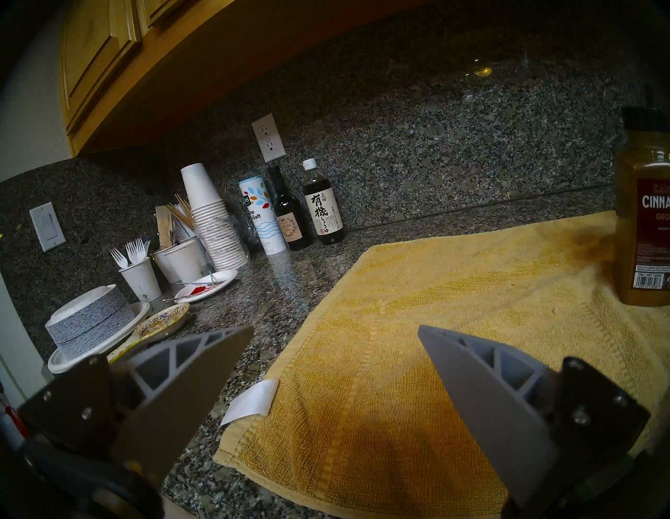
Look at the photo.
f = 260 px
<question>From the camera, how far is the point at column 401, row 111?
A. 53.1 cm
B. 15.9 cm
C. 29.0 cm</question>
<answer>A. 53.1 cm</answer>
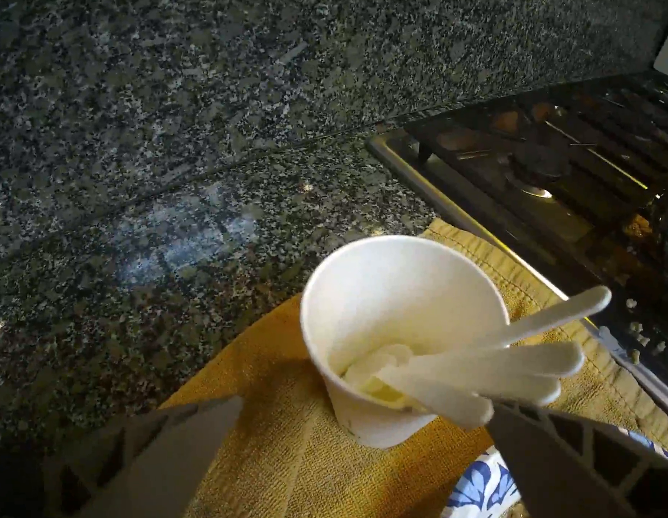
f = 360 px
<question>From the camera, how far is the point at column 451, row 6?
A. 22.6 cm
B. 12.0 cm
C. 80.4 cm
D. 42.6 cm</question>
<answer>D. 42.6 cm</answer>
